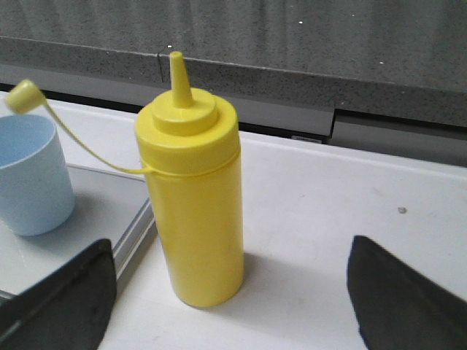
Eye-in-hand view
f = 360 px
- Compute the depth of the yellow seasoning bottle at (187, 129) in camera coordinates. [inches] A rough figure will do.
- 8 inches
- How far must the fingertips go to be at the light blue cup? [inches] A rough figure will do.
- 9 inches
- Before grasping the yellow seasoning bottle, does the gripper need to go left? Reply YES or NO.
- YES
